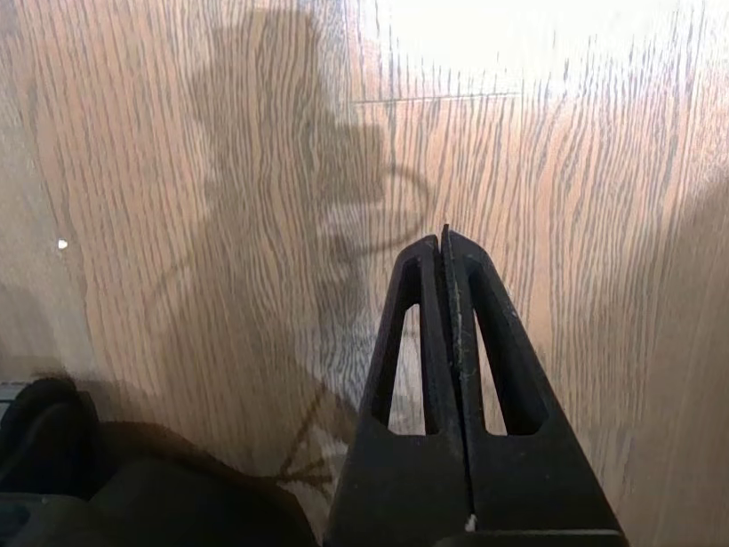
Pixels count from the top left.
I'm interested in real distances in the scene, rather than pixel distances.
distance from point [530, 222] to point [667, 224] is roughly 11.1 centimeters
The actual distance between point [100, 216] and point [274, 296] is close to 15.1 centimeters.
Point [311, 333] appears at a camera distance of 50.0 centimeters.
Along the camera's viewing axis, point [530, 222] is 45.3 centimeters out.
